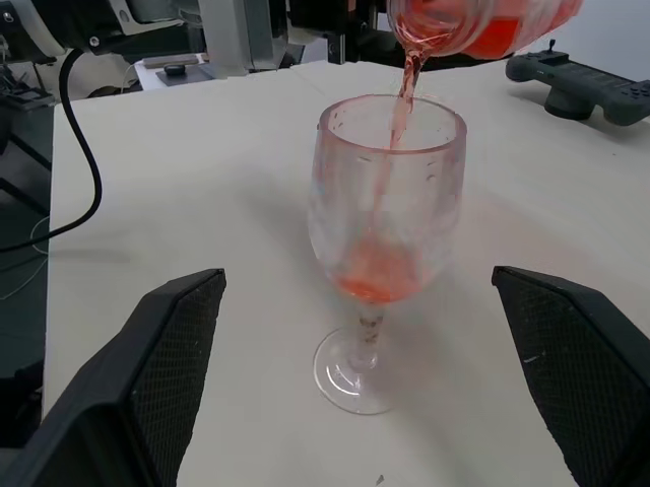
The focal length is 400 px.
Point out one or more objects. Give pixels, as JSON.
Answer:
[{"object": "wine glass", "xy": [386, 203]}]

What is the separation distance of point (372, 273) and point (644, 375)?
0.133m

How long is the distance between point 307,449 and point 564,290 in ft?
0.628

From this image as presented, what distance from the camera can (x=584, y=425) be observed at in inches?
2.72

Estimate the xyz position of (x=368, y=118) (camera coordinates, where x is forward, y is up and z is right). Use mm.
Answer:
(185, 59, 23)

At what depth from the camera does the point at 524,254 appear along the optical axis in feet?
1.153

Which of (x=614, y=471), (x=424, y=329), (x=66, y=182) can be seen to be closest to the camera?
(x=614, y=471)

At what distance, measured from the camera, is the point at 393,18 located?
17.2 cm

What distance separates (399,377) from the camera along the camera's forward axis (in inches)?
10.27

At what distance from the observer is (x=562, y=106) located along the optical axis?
0.563 m

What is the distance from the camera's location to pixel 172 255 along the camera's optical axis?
350 mm

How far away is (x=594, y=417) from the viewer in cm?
6.7

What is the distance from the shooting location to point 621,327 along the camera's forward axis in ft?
0.222

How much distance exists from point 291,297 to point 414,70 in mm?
190

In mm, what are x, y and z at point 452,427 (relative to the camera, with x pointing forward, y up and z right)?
(235, -109, 80)

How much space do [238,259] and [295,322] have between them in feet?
0.279

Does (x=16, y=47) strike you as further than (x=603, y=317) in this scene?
Yes
